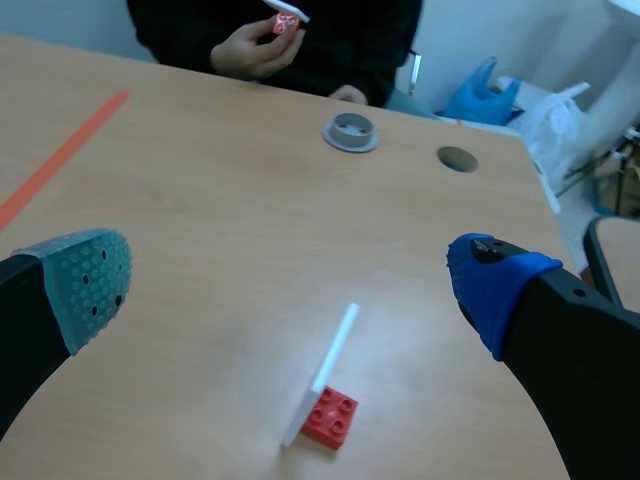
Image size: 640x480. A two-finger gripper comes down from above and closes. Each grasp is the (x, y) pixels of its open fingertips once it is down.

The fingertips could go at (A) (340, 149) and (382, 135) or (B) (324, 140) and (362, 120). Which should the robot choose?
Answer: B

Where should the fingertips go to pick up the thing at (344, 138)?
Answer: [[320, 126], [378, 140]]

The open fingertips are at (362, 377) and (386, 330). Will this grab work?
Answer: No

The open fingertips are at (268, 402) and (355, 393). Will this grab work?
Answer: Yes

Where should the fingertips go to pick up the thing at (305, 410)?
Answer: [[291, 384], [334, 403]]

